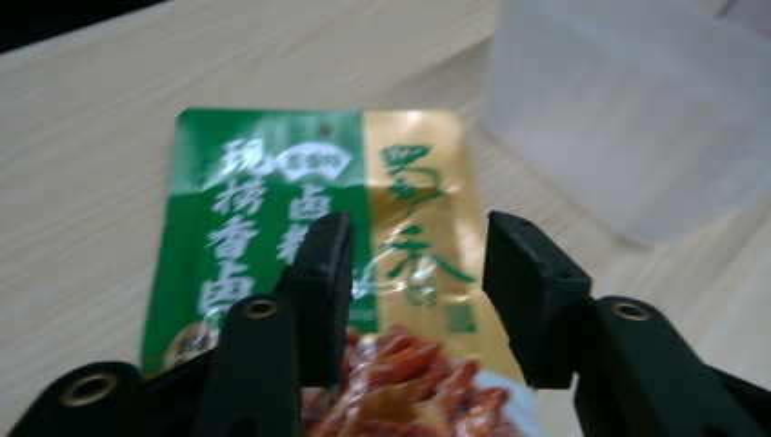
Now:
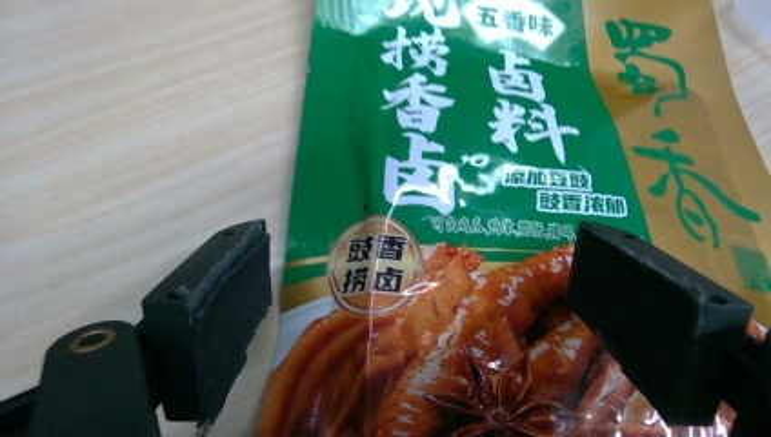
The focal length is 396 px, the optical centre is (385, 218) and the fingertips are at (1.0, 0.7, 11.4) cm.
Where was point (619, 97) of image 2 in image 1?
[383, 205]
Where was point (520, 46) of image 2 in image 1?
[317, 178]
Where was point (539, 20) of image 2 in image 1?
[331, 157]
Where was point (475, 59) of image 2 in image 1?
[283, 194]
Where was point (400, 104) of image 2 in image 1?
[218, 242]
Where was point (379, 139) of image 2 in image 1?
[200, 270]
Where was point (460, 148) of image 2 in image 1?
[258, 265]
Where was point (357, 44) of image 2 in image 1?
[198, 200]
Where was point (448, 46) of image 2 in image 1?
[266, 187]
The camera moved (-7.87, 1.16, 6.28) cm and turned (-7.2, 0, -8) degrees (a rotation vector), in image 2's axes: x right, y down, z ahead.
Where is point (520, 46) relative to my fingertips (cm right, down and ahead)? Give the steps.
Same point in image 1: (317, 178)
Lens distortion: small
With the camera's turn undone = (317, 178) rotated by (7.2, 0, 8) degrees = (325, 118)
Shift in x = 325 − 520 = -195 px
Pixels from centre = 325 − 385 = -60 px
Depth = (focal length × move right − pixels from centre × move ahead) ÷ shift = (396 × (-7.87) − (-60) × 6.28) ÷ (-195) = (-3116.52 − (-376.8)) ÷ (-195) = -2739.72 ÷ (-195) = 14.0 cm
Right of the camera = (x − centre x) × depth ÷ focal length = (520 − 385) × 14.0 ÷ 396 = 4.8 cm
Down from the camera = (y − centre y) × depth ÷ focal length = (46 − 218) × 14.0 ÷ 396 = -6.1 cm
From the fingertips = (right, down, depth) − fingertips = (4.8, -6.1, 14.0) − (1.0, 0.7, 11.4) = (3.8, -6.8, 2.6) cm
Between the fingers? no
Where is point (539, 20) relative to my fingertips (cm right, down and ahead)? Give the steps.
Same point in image 1: (331, 157)
Lens distortion: small
With the camera's turn undone = (331, 157) rotated by (7.2, 0, 8) degrees = (342, 98)
Shift in x = 342 − 539 = -197 px
Pixels from centre = 342 − 385 = -43 px
Depth = (focal length × move right − pixels from centre × move ahead) ÷ shift = (396 × (-7.87) − (-43) × 6.28) ÷ (-197) = (-3116.52 − (-270.04)) ÷ (-197) = -2846.48 ÷ (-197) = 14.4 cm
Right of the camera = (x − centre x) × depth ÷ focal length = (539 − 385) × 14.4 ÷ 396 = 5.6 cm
Down from the camera = (y − centre y) × depth ÷ focal length = (20 − 218) × 14.4 ÷ 396 = -7.2 cm
From the fingertips = (right, down, depth) − fingertips = (5.6, -7.2, 14.4) − (1.0, 0.7, 11.4) = (4.6, -7.9, 3.0) cm
Between the fingers? no
